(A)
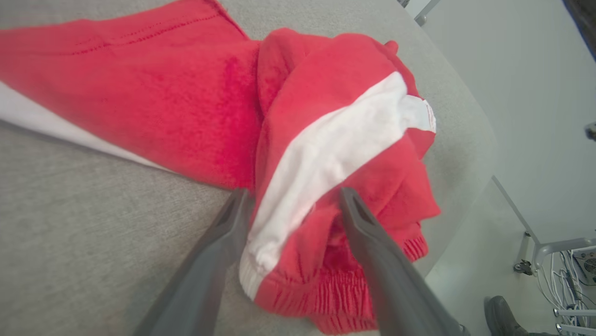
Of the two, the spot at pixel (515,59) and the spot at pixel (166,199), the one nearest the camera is the spot at pixel (166,199).
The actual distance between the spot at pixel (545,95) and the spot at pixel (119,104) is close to 134.2 centimeters.
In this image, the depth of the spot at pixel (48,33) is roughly 10.3 centimeters.
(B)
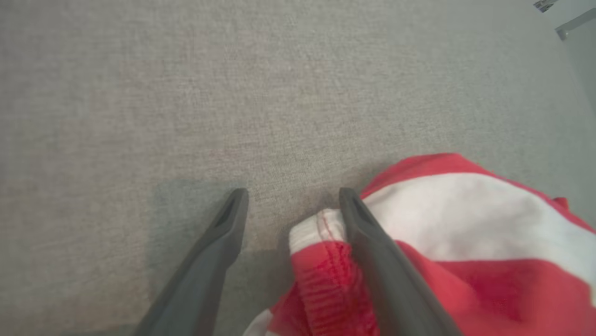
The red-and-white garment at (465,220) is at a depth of 10.8 centimeters.
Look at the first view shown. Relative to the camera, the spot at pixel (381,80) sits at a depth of 12.9 centimeters.
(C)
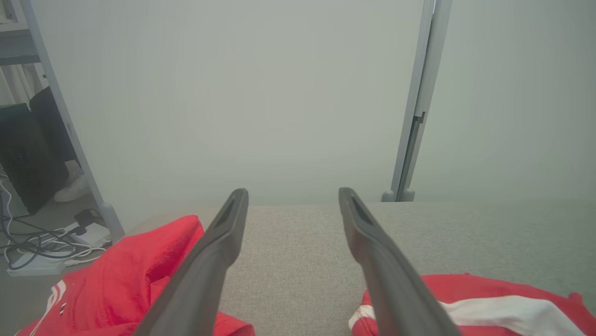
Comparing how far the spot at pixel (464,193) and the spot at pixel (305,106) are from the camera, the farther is the spot at pixel (464,193).
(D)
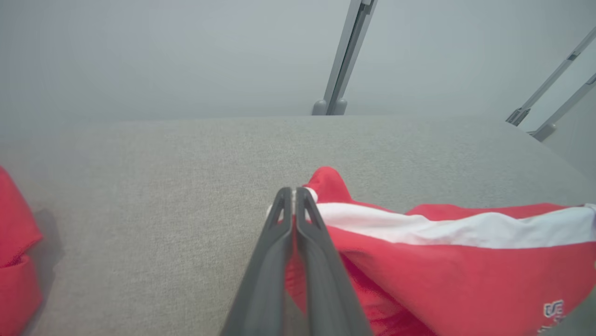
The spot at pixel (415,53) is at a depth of 66.8 centimeters.
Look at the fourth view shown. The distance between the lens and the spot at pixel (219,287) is 17.6 centimeters.
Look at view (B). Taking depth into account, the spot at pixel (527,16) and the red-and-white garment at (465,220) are 42.2 centimeters apart.
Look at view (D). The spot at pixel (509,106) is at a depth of 99.6 centimeters.
